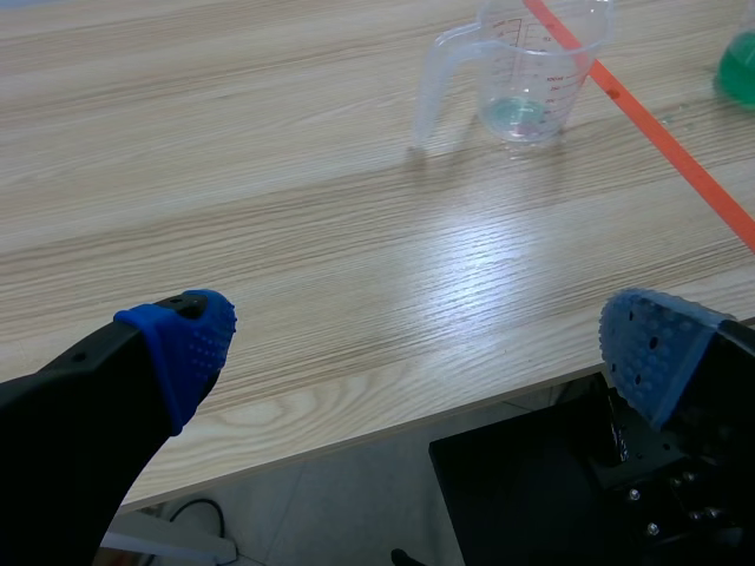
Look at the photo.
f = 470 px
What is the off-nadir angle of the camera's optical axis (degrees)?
33
